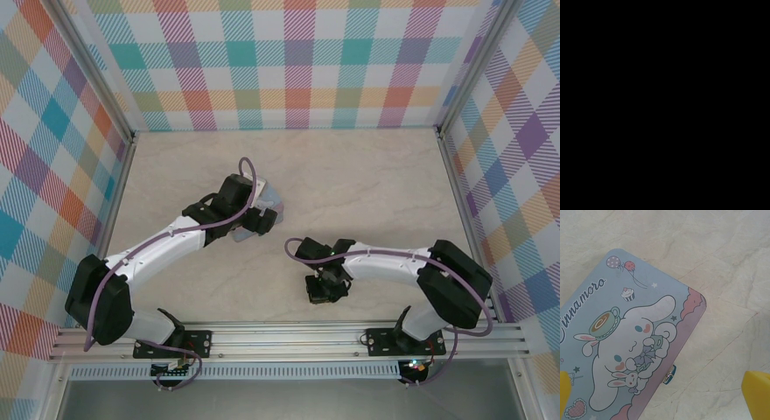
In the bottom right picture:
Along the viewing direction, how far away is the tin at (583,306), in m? approx. 0.176 metres
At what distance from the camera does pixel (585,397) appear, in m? approx. 0.151 metres
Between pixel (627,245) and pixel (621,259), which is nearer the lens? pixel (621,259)
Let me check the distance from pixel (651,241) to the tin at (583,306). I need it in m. approx. 0.177 metres
